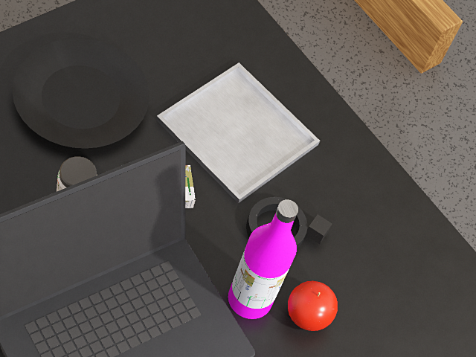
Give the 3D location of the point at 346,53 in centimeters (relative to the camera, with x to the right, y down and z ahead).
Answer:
(31.8, -36.8, 331.4)

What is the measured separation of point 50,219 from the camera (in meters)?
1.705

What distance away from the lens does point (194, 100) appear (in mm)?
2092

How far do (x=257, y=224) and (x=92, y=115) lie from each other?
358 millimetres

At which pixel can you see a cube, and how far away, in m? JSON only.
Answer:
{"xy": [318, 229], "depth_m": 1.958}

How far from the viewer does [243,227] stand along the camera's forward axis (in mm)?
1969

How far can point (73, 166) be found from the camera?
1.809 meters

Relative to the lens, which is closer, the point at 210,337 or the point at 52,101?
the point at 210,337

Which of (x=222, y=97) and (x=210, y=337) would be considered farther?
(x=222, y=97)

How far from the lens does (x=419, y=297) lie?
1957 mm

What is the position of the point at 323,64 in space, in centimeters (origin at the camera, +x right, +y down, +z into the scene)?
(24.7, -33.1, 327.6)

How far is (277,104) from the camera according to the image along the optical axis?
6.913ft

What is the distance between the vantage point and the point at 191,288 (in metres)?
1.875

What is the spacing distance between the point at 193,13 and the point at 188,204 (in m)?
0.442

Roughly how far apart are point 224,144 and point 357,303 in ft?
1.238

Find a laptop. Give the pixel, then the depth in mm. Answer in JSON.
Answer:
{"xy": [111, 271], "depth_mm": 1866}

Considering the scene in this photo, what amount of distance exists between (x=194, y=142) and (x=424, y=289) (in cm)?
48.5

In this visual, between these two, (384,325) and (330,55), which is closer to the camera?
(384,325)

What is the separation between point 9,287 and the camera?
1.749m
